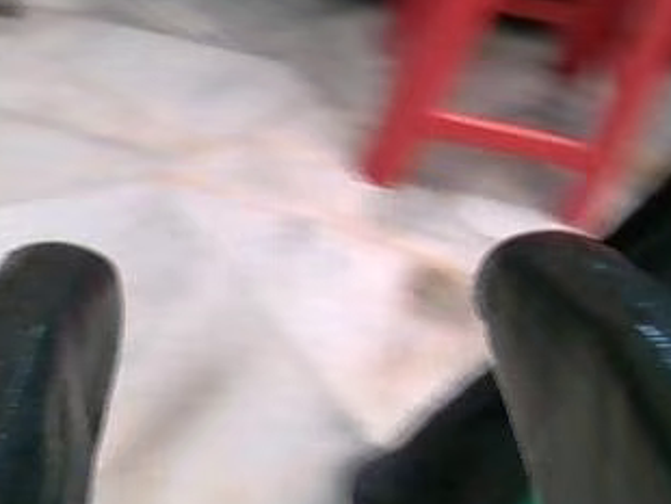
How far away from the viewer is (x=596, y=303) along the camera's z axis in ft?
0.276

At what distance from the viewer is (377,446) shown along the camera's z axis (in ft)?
3.214

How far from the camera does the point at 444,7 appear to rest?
1059 mm

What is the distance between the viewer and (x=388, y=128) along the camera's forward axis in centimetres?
117.8

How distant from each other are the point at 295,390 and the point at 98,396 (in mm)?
914

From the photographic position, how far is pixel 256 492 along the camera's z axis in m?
0.910

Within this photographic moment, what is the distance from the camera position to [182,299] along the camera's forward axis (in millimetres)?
1024

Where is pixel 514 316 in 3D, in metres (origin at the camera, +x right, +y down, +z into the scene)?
(0.019, 0.007, 0.097)

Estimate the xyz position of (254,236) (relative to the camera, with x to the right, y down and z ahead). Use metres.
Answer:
(-0.104, -0.019, 1.112)

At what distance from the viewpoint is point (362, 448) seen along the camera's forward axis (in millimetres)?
973

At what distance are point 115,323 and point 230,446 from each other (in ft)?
2.821

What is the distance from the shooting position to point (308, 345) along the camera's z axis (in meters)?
1.033

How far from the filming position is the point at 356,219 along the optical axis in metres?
1.177

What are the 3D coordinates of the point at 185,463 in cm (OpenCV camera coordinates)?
(-15.7, 22.2, 90.7)
